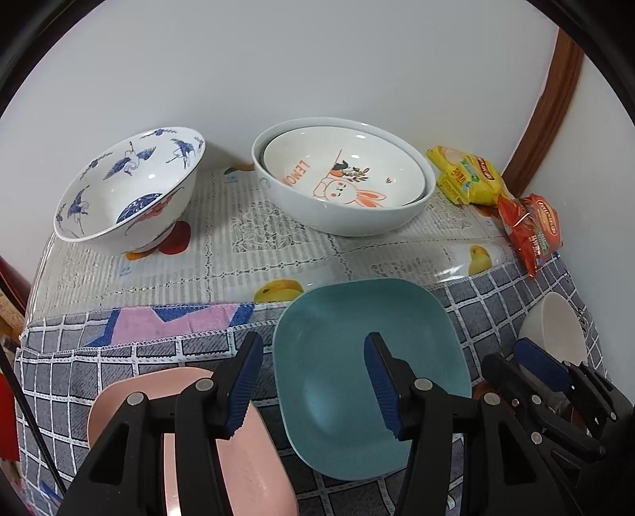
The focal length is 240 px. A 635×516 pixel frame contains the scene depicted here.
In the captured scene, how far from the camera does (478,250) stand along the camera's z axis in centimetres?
25.8

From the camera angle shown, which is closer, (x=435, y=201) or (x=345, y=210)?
(x=345, y=210)

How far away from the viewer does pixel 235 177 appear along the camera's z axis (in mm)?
293

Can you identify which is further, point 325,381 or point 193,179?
point 193,179

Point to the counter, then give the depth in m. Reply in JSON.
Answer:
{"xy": [222, 246], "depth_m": 0.228}

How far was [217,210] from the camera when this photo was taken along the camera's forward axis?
25.8cm

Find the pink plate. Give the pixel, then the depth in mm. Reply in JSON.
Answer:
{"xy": [238, 449], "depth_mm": 124}

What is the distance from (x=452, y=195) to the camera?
1.017 feet

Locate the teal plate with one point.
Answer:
(357, 349)

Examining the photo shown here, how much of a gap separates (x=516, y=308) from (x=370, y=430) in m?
0.24

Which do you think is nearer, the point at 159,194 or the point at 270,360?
the point at 270,360

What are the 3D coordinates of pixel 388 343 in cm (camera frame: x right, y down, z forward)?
(6.2, 5.5, 19.1)

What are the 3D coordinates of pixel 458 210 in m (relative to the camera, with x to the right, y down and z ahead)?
(0.217, -0.100, 0.312)

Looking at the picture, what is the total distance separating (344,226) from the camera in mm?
206

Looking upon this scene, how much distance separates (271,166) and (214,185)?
0.09 metres

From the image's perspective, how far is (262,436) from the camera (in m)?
0.12

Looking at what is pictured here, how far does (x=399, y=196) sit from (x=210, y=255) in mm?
217

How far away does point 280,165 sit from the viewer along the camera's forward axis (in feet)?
0.85

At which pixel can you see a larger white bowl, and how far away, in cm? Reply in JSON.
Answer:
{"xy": [344, 221], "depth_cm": 19.6}

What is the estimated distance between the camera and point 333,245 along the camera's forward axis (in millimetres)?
245

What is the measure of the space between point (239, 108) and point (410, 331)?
317 mm

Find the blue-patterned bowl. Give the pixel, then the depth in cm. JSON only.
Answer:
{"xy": [131, 187], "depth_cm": 23.0}
